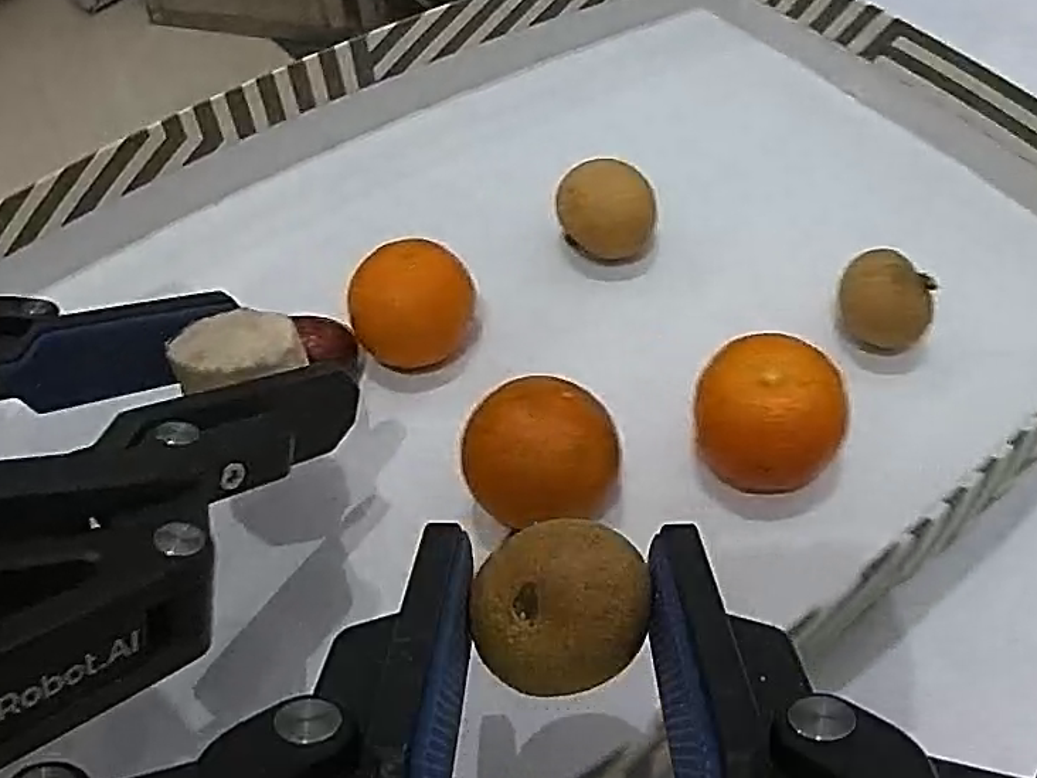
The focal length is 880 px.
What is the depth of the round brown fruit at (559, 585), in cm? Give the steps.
Actual size ≈ 2.3 cm
Endpoints: (559, 520), (559, 695)
Size in pixels = 695 - 520 = 175 px
Depth = focal length · actual size / size in pixels = 880 · 2.3 / 175 = 11.6 cm
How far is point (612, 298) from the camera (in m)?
0.231
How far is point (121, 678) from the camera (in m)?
0.091
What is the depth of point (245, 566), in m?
0.184
